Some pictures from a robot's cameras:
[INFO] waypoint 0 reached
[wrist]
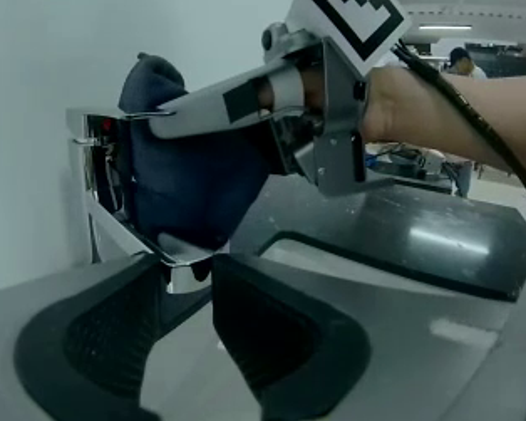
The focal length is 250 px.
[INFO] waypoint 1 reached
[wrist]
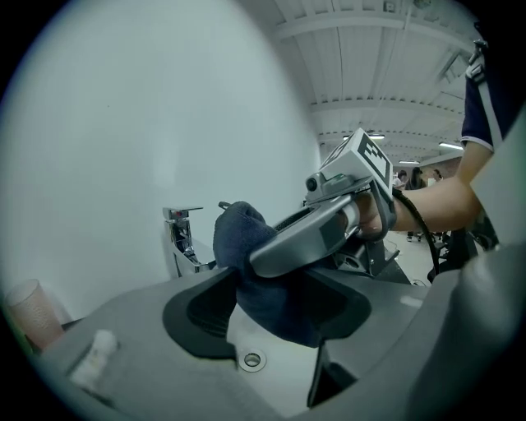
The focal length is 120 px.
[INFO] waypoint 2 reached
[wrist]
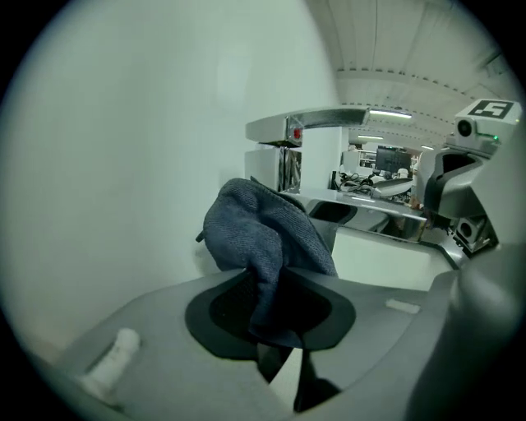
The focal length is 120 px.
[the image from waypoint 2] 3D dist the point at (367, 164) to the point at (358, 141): 1.086 metres
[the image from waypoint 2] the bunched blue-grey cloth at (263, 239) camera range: 0.098 metres
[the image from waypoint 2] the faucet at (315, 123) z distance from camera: 0.081 metres
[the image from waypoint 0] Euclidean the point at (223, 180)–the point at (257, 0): 0.434 metres
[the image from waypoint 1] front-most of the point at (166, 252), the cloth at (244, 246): the cloth at (244, 246)
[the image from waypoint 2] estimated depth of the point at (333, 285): 0.067 metres
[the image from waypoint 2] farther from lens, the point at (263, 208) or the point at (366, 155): the point at (366, 155)
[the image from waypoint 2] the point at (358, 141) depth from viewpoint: 4.051 metres
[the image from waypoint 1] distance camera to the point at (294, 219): 0.158 metres
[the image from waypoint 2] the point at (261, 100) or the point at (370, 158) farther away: the point at (370, 158)
